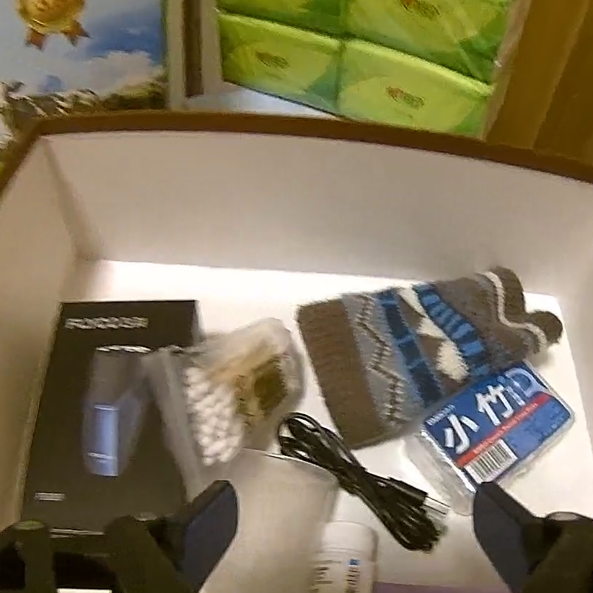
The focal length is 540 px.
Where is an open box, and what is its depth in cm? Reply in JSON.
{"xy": [343, 191], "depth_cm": 29.0}
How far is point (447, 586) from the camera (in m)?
0.248
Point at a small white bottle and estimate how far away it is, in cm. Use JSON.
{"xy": [343, 573], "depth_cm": 22.6}
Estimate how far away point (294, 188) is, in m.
0.288
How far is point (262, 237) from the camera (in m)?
0.318
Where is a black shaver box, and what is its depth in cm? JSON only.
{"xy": [112, 407], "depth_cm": 22.9}
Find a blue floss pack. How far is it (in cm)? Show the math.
Pixel: (498, 425)
Edges: (459, 396), (519, 472)
Apparent size = √((519 - 459)² + (472 - 396)²) = 97 px
Physical size ≈ 5.0 cm
Distance = focal length × physical size / apparent size = 540 × 5.0 / 97 = 27.8 cm
